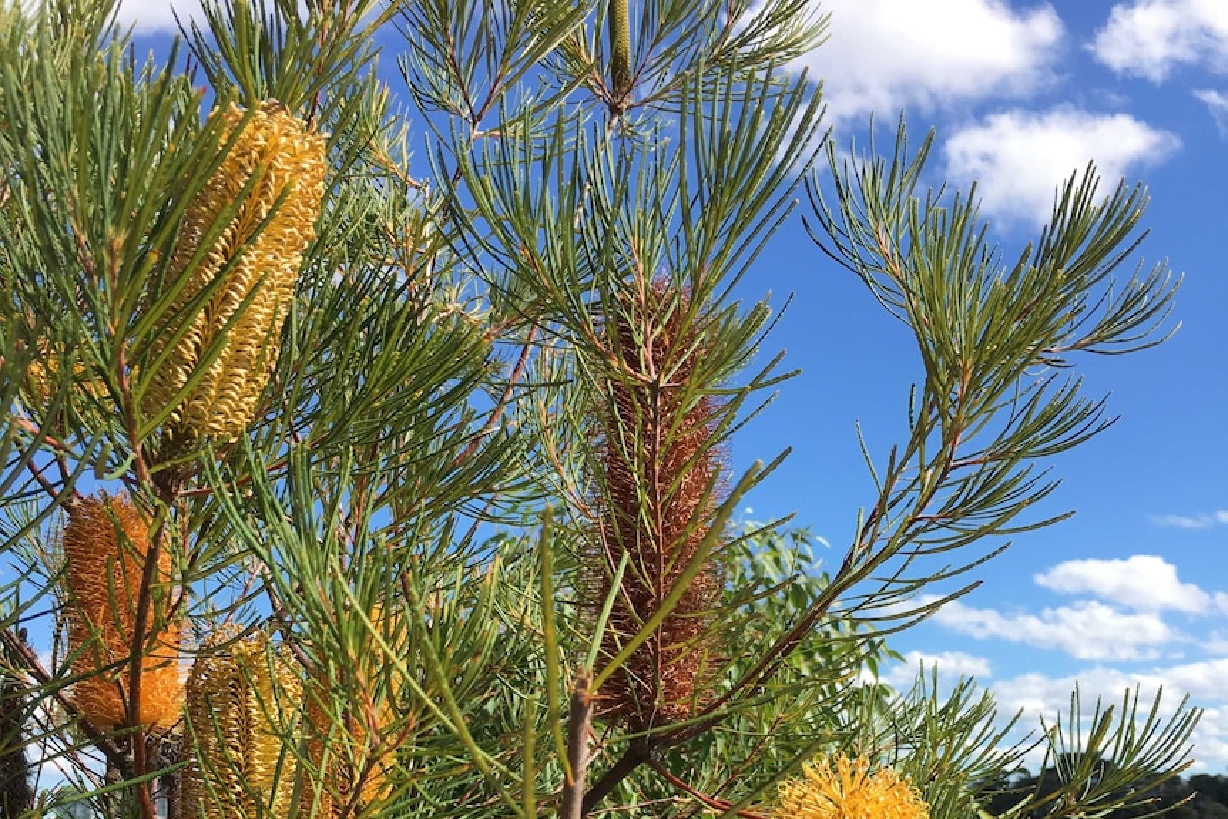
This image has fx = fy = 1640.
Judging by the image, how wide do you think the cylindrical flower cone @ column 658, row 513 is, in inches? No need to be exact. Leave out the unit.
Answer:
2
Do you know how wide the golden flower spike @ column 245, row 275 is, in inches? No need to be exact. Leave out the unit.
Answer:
2
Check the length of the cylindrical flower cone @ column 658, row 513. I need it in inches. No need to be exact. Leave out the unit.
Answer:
8
